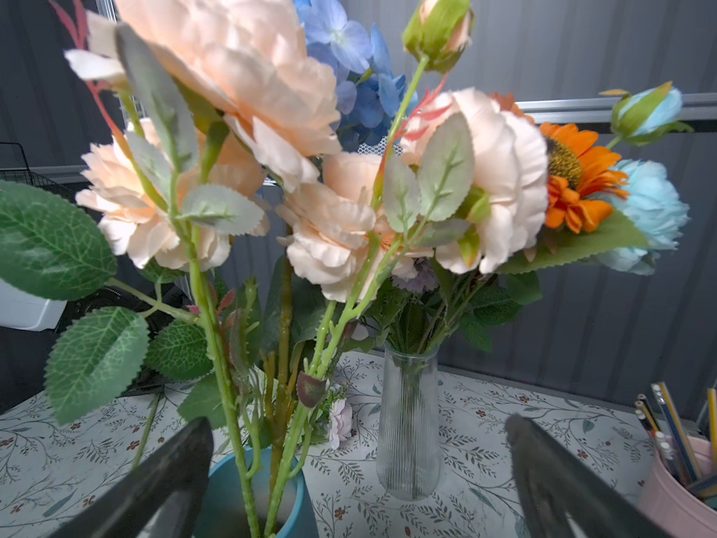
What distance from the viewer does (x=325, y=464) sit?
0.446 m

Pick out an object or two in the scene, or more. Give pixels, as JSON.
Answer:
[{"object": "clear glass vase", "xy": [408, 419]}, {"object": "blue vase", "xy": [237, 493]}]

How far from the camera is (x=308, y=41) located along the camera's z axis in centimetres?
14.1

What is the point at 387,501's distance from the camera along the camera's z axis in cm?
39.6

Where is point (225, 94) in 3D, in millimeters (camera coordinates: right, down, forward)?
(-42, -52, 96)

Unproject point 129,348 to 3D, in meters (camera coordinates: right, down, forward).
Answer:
(-0.095, 0.031, 0.128)

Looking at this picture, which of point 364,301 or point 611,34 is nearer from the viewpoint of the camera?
point 364,301

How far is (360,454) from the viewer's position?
45.8 centimetres

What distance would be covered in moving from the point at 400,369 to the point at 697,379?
1.701 feet

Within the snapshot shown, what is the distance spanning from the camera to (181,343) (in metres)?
0.150

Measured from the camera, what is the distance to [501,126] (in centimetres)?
10.9

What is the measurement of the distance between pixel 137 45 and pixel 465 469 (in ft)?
1.706

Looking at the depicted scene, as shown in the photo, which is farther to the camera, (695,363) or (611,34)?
(695,363)

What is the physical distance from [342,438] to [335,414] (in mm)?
48

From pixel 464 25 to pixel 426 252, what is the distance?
8.7 cm

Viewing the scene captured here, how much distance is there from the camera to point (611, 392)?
1.743 feet

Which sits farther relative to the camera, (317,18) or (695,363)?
(695,363)

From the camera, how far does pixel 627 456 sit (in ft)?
1.429
